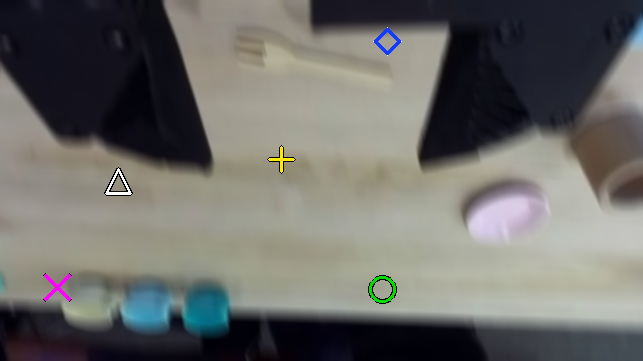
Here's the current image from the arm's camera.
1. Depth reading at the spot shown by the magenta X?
58.0cm
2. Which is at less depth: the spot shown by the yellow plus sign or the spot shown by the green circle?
the spot shown by the yellow plus sign
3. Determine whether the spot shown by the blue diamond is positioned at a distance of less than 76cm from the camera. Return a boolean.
true
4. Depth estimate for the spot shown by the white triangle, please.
42.9cm
